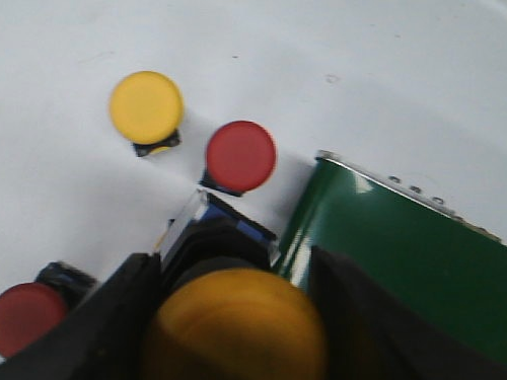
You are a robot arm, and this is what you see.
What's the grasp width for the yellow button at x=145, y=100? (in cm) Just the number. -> 3.7
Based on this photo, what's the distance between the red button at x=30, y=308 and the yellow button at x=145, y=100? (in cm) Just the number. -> 11.7
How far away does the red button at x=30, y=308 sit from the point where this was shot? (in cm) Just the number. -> 24.4
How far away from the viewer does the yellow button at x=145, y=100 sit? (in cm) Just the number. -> 25.7
